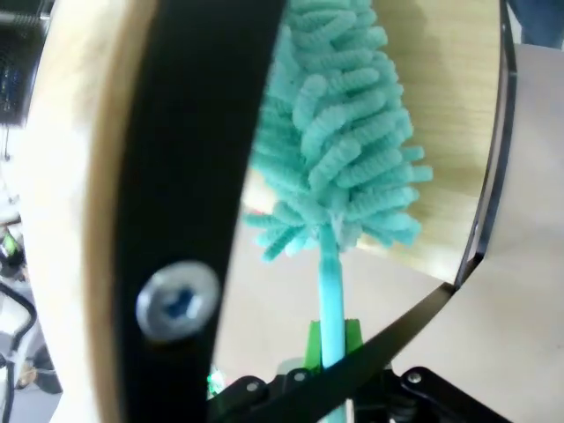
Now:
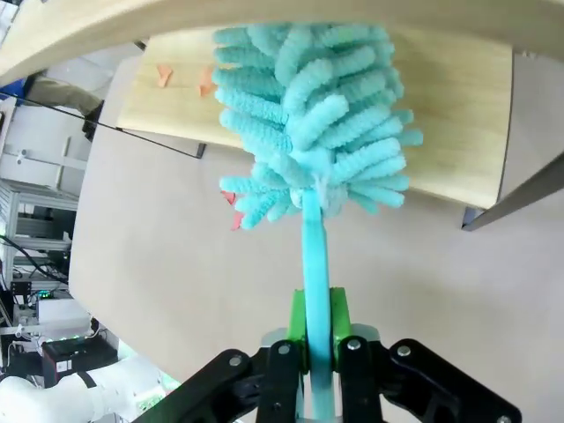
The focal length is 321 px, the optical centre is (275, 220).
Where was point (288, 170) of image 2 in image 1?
moved
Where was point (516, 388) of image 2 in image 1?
[500, 393]
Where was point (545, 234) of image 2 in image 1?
[547, 241]
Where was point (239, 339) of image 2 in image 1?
[254, 314]
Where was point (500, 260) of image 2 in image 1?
[494, 263]
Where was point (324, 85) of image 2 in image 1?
moved
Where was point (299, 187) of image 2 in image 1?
moved
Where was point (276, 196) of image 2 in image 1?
moved
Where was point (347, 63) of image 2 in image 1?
moved
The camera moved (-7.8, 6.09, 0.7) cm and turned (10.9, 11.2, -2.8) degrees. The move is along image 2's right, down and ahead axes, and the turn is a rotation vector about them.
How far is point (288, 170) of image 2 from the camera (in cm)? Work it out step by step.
Same point in image 1: it moved, so can't triangulate
Estimated depth ≈ 11.7 cm
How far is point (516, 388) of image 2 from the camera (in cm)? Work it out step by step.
Same point in image 1: (500, 393)
Lens distortion: too large to triangulate
Estimated depth ≈ 23.7 cm
